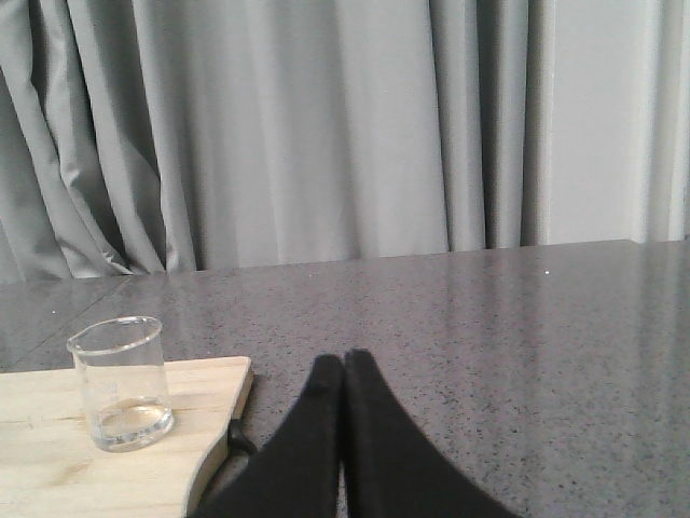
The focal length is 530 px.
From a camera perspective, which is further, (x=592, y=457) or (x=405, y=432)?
(x=592, y=457)

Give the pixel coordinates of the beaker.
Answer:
[120, 382]

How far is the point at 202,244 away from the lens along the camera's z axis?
735 millimetres

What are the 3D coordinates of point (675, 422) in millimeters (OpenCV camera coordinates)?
(191, 102, 311)

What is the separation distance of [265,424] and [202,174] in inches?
18.07

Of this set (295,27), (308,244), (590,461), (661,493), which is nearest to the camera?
(661,493)

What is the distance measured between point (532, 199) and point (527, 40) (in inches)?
8.08

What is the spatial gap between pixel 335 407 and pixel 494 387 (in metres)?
0.301

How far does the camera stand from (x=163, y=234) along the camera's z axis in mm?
721

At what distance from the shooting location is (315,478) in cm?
6.9

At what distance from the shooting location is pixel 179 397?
0.347 meters

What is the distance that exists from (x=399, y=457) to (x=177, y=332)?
0.468 metres

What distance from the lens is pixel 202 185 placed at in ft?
2.371

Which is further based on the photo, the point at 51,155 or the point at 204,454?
the point at 51,155

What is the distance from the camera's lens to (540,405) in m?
0.340

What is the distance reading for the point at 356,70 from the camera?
0.676m

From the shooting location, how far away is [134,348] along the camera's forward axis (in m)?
0.292

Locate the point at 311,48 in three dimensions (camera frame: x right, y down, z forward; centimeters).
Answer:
(-4.8, -25.1, 66.7)
